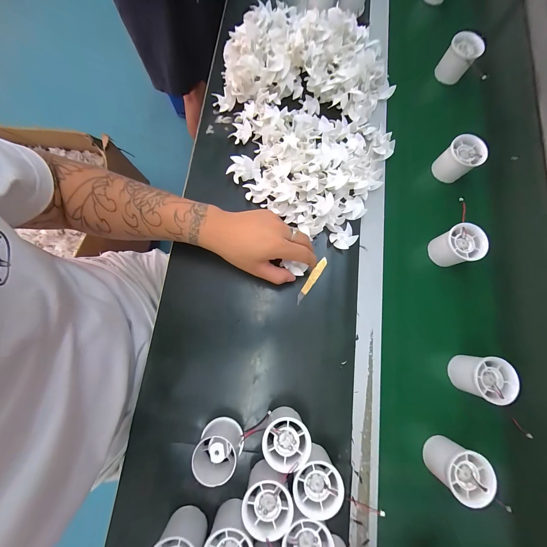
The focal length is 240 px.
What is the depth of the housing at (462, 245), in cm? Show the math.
Opposite edges: (427, 250), (488, 238)
Physical size across the view ≈ 9.6 cm
Size in pixels = √((488 − 427)² + (250 − 238)²) = 62 px
Distance = focal length × physical size ÷ size in pixels = 240 × 9.6 ÷ 62 = 37.2 cm
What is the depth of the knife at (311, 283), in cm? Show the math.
Opposite edges: (326, 258), (297, 300)
Physical size across the view ≈ 7.9 cm
Size in pixels = √((326 − 297)² + (300 − 258)²) = 51 px
Distance = focal length × physical size ÷ size in pixels = 240 × 7.9 ÷ 51 = 37.2 cm
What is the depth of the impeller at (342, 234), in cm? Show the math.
Opposite edges: (330, 242), (350, 224)
Physical size across the view ≈ 4.3 cm
Size in pixels = √((350 − 330)² + (242 − 224)²) = 27 px
Distance = focal length × physical size ÷ size in pixels = 240 × 4.3 ÷ 27 = 38.2 cm
